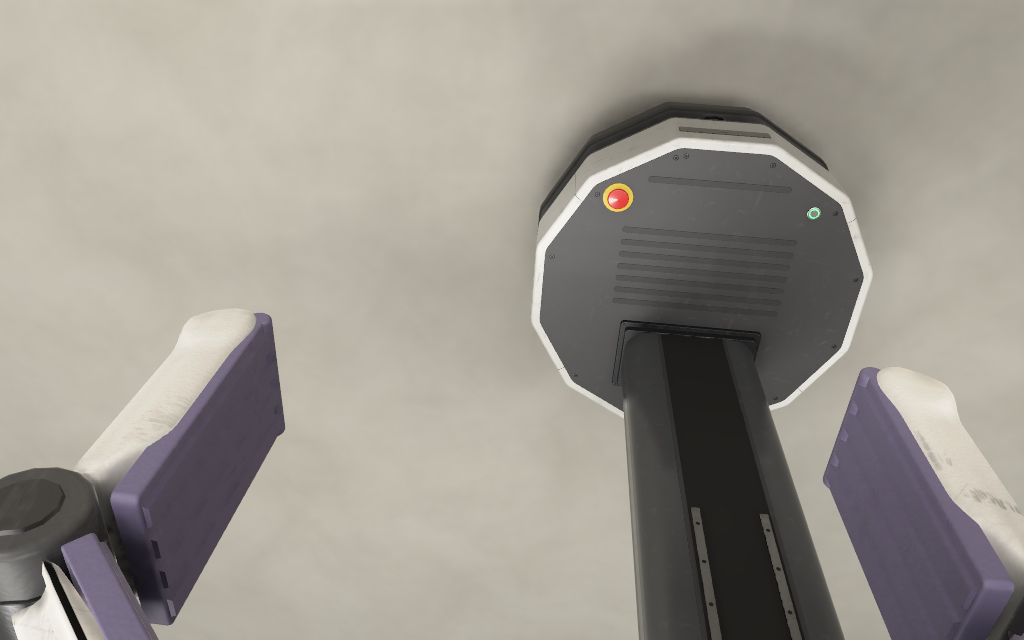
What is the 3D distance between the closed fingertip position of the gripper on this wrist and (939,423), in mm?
59

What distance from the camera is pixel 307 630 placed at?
226.8cm

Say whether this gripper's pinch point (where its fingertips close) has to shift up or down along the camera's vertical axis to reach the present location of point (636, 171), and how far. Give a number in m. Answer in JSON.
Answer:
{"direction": "up", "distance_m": 0.242}

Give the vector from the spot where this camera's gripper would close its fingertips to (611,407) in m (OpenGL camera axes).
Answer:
(0.176, -0.149, -1.313)

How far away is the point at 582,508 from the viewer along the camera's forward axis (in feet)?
6.34

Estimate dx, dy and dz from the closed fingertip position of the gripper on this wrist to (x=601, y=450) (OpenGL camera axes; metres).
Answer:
(0.201, -0.292, -1.696)

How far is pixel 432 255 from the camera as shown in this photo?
63.07 inches

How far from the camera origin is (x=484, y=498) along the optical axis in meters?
1.94

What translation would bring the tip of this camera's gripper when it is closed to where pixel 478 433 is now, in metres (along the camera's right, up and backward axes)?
(-0.086, -0.253, -1.700)

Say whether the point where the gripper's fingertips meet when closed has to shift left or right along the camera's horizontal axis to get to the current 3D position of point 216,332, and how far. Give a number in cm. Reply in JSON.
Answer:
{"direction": "left", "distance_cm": 5.4}

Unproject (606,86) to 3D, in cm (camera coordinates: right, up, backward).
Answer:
(16.8, 41.6, -139.8)

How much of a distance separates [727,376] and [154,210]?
117.2cm

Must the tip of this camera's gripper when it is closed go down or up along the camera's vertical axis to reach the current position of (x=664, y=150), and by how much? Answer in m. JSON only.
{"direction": "up", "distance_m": 0.270}

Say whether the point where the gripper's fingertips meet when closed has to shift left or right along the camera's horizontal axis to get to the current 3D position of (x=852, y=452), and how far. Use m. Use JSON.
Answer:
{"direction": "right", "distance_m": 0.048}

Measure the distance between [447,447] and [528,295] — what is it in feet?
1.52

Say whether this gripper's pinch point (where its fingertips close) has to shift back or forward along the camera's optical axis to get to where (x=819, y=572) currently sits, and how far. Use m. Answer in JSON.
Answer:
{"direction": "forward", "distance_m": 0.781}

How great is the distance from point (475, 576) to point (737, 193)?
131.9 cm

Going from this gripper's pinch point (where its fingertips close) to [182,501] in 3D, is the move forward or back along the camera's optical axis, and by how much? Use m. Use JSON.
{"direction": "back", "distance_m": 0.032}

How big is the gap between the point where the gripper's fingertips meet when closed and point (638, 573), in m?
0.89

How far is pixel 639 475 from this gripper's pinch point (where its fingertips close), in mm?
957
